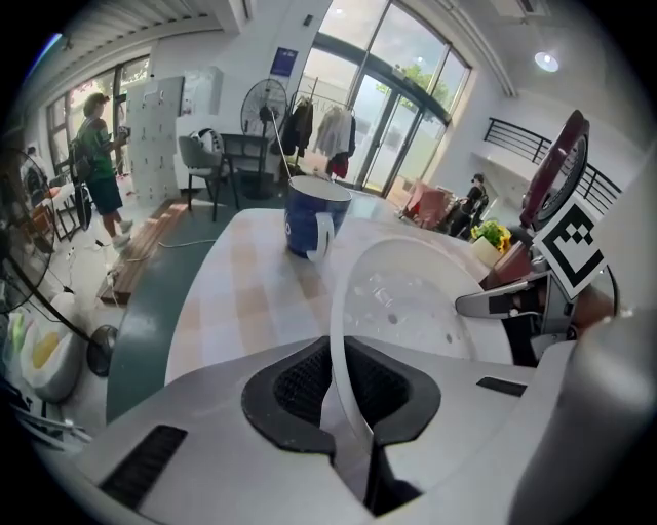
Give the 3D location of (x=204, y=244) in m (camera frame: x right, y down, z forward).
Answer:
(-1.059, -0.143, 1.059)

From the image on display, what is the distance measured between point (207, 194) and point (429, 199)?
3238 millimetres

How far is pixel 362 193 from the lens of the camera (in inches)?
132.08

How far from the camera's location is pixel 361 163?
2951mm

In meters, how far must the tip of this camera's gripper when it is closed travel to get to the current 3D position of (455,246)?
0.583

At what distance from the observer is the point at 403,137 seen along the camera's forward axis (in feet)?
8.858

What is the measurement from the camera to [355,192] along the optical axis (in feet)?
10.699

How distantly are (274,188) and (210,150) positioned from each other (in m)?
1.298

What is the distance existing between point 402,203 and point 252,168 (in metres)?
2.931

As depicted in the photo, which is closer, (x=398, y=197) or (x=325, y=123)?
(x=325, y=123)

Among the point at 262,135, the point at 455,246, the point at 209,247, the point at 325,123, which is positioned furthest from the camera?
the point at 325,123

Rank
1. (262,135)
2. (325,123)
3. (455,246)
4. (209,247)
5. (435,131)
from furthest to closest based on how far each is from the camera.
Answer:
(435,131), (325,123), (262,135), (209,247), (455,246)

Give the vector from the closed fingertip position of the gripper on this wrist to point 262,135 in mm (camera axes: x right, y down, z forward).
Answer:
(-863, -1560, 1349)

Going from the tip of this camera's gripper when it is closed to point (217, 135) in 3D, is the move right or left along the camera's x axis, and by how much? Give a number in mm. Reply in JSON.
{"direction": "left", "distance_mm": 1011}

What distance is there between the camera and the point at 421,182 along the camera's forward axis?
7.590ft

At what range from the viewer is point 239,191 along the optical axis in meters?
1.823

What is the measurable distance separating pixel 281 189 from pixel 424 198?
2.302m

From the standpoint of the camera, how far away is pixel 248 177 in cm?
203.1

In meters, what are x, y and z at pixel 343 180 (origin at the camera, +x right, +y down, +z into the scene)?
(0.201, -1.757, 3.146)

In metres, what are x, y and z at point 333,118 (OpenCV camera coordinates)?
(-0.015, -2.206, 1.886)

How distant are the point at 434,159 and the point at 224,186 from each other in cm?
452.4

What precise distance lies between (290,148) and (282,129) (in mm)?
314

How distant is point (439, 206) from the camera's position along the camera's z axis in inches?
86.57

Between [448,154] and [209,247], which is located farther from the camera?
[448,154]

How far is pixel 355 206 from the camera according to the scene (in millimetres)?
2584

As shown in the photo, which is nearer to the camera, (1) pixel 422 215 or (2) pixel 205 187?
(2) pixel 205 187
